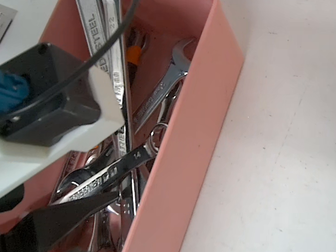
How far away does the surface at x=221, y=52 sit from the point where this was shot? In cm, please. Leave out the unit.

23.4

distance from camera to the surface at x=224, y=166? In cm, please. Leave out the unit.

26.6

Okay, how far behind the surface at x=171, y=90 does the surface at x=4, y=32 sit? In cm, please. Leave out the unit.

18.3

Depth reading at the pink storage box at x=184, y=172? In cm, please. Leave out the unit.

23.9

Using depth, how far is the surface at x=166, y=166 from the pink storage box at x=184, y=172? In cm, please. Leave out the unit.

3.0

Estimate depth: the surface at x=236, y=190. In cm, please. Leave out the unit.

25.6

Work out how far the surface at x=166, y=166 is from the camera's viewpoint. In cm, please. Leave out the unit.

21.3

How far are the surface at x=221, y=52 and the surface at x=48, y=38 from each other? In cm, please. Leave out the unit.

15.8

